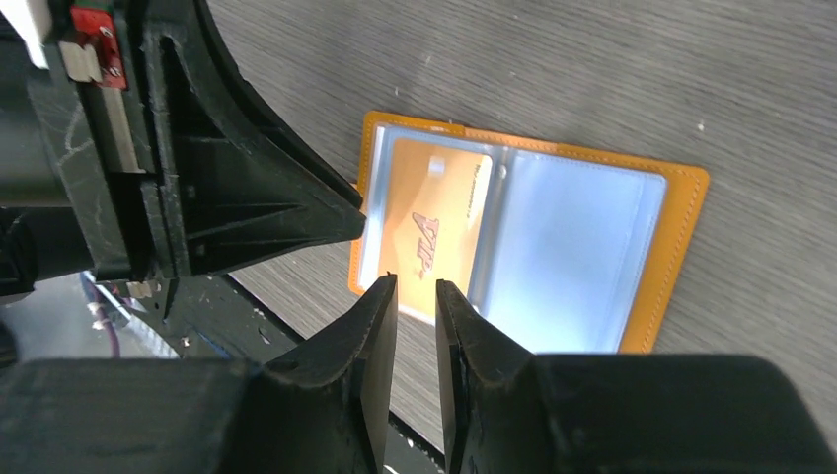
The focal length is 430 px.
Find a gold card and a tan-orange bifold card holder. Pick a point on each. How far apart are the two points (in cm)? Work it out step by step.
Gold card: at (440, 175), depth ≈ 20.3 cm
Tan-orange bifold card holder: at (550, 224), depth ≈ 18.7 cm
Offset in the image plane ≈ 5.3 cm
Depth offset = 20.3 - 18.7 = 1.6 cm
Straight-line distance = √(offset in the image plane² + depth offset²) = √(5.3² + 1.6²) = 5.5 cm
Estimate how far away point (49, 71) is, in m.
0.10
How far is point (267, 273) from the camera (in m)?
0.30
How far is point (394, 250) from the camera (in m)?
0.23
